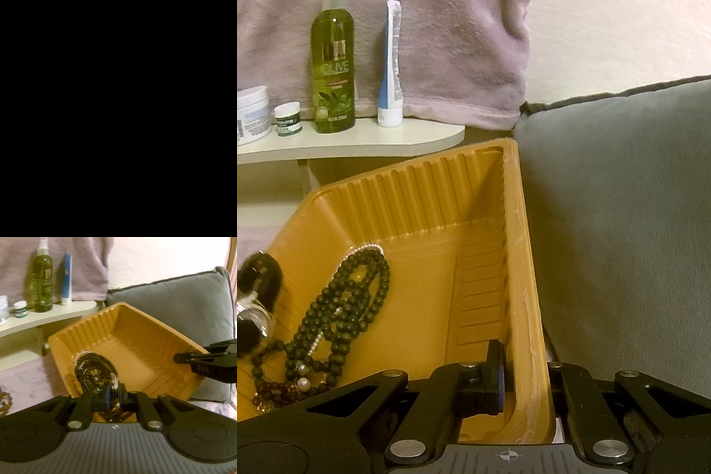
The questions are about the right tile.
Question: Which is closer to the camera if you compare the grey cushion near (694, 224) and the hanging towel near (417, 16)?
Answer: It's the grey cushion.

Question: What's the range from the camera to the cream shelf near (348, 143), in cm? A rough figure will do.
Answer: 31 centimetres.

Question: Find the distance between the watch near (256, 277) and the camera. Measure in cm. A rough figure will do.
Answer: It's about 17 centimetres away.

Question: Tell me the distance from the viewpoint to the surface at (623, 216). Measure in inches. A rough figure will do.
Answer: 7 inches, roughly.

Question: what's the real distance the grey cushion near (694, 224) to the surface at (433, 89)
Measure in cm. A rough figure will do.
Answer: It comes to 30 centimetres.

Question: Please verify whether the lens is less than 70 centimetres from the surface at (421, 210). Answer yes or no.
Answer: yes

